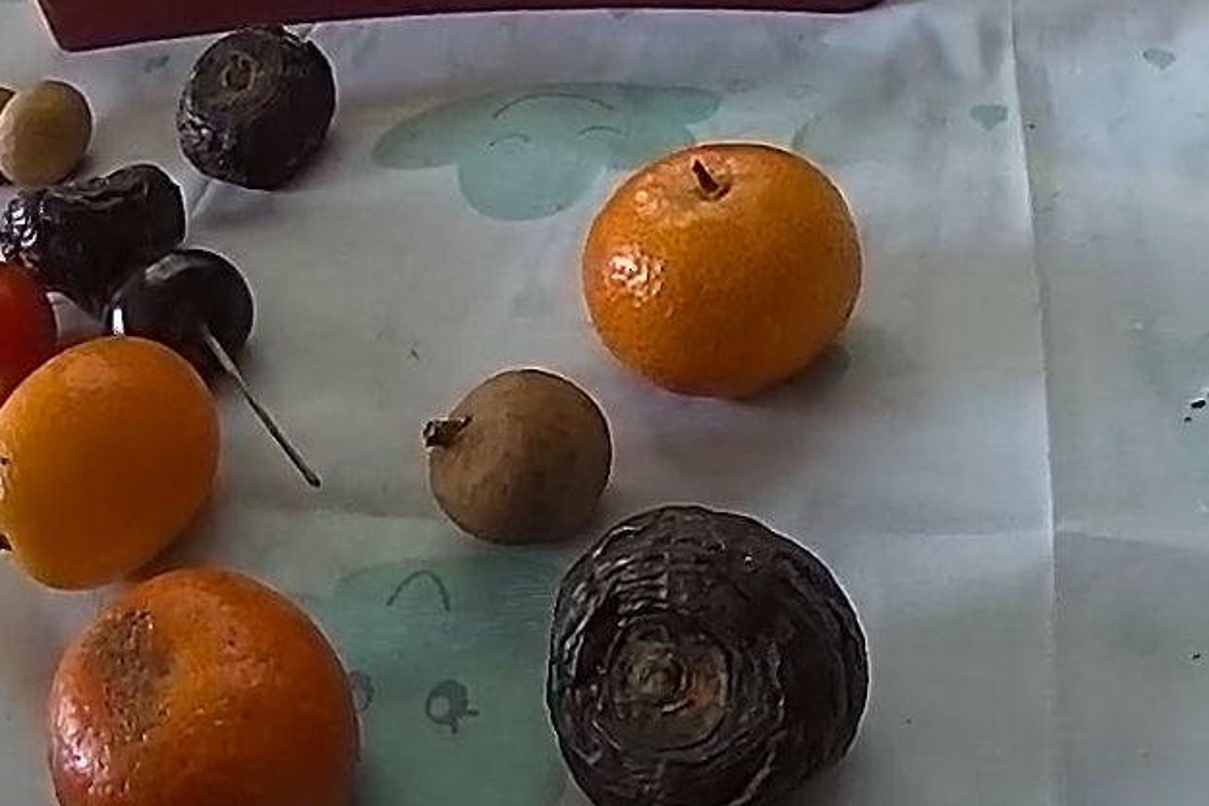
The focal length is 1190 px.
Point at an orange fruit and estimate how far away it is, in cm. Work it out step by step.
Pixel: (727, 258)
Edges: (584, 270), (860, 270)
Size in the image = 860 - 584 = 276 px
Real size ~ 4.1 cm
Distance from the camera = focal length * real size / size in the image = 1190 * 4.1 / 276 = 17.7 cm
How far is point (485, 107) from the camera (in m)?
0.233
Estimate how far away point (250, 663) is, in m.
0.132
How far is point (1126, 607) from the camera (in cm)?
16.1
